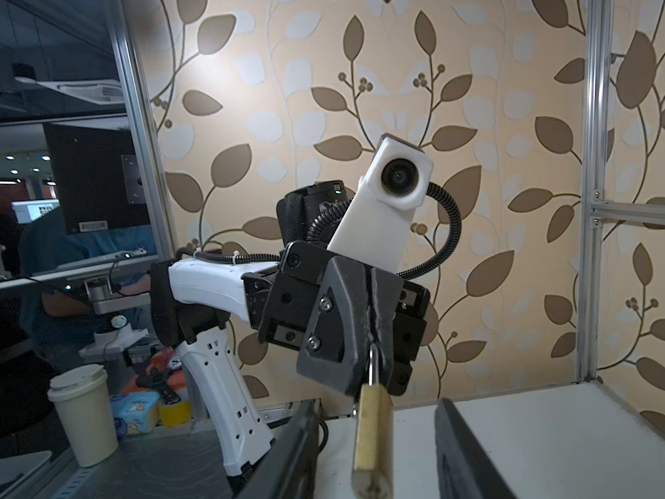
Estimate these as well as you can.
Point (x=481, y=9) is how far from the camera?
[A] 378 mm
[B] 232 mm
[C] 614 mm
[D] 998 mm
C
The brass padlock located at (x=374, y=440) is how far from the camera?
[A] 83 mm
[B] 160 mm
A
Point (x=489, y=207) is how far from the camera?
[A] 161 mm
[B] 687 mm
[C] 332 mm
B
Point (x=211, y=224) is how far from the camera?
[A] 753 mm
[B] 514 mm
A
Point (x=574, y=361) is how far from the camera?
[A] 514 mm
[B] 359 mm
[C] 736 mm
C
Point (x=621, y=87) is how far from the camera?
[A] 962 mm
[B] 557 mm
B
